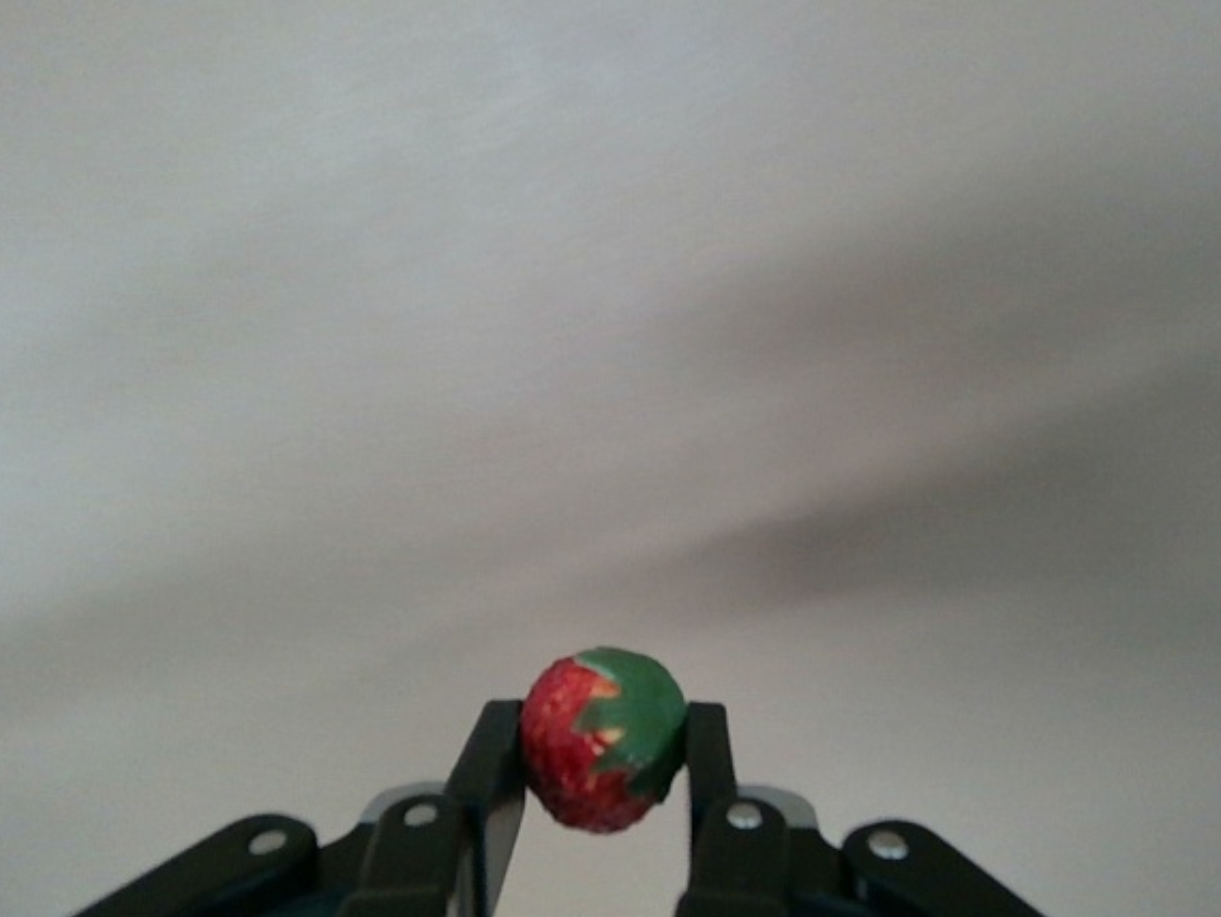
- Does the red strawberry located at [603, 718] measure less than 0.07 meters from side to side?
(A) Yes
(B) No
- A
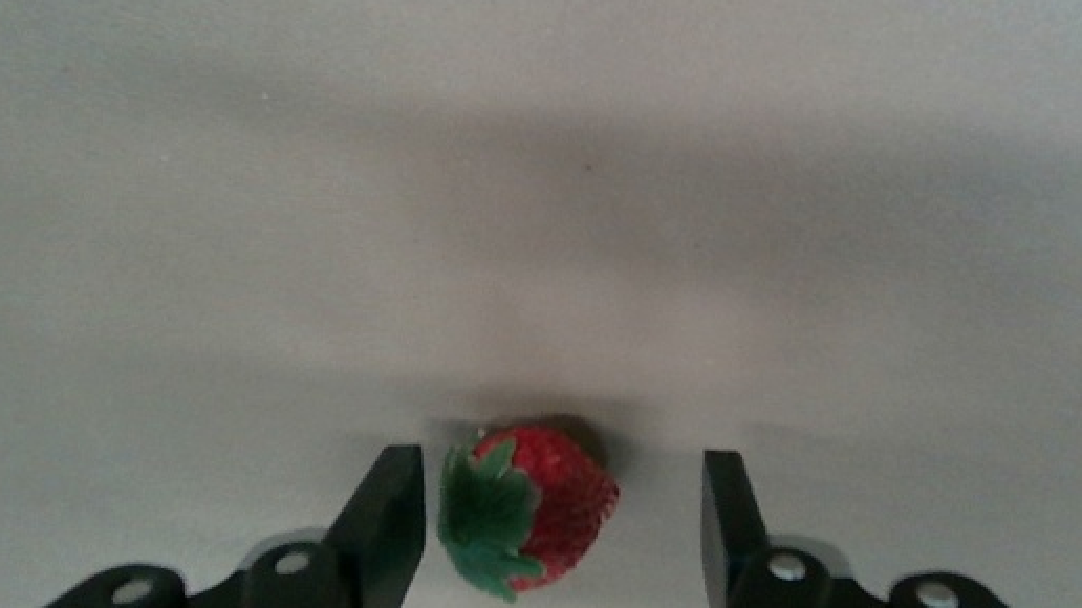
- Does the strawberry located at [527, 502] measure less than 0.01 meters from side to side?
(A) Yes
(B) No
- B
